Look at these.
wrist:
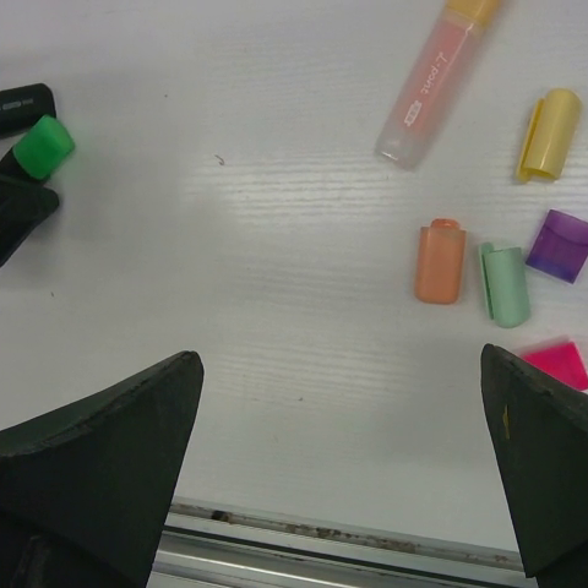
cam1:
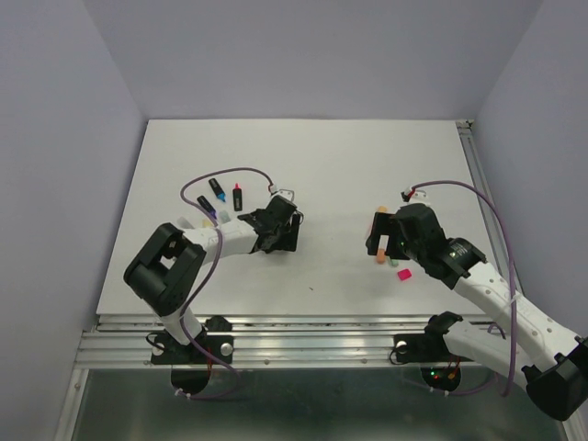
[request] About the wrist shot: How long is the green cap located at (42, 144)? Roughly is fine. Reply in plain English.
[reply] About 4 cm.
